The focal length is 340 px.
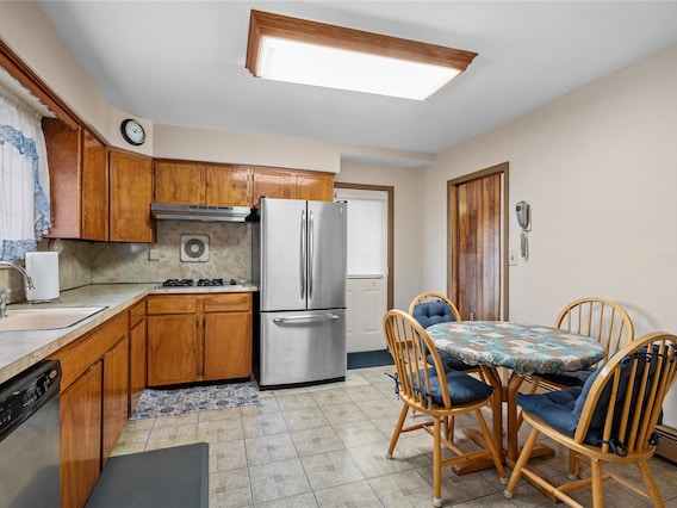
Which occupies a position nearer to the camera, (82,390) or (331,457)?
(82,390)

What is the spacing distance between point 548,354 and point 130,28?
2.81 meters

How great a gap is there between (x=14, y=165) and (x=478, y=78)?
3049 millimetres

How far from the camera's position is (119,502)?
167 cm

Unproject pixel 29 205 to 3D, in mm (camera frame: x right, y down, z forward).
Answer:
(-1980, -308, 2107)

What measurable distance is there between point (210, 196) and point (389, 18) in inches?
92.3

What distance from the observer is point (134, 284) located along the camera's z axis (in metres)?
3.34

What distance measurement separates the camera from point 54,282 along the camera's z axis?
2088 millimetres

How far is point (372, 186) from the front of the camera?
4.49 meters

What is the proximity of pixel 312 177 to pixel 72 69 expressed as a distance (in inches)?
88.5

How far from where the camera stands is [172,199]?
3338mm

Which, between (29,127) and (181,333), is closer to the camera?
(29,127)

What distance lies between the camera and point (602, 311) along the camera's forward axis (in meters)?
2.43

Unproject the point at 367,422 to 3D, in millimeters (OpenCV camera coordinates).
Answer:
(211, 1247, 2554)

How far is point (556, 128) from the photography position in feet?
9.49

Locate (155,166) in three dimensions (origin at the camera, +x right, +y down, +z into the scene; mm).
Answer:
(-1805, -862, 3302)

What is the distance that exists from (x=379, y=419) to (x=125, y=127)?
3.26m

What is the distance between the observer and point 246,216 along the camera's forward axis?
3409 millimetres

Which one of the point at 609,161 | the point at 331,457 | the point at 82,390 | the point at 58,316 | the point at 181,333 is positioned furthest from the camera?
the point at 181,333

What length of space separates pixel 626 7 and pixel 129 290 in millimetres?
3711

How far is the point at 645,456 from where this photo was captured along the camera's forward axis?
57.8 inches

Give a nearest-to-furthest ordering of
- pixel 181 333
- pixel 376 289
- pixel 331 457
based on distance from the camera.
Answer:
pixel 331 457
pixel 181 333
pixel 376 289

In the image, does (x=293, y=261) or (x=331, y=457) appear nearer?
(x=331, y=457)
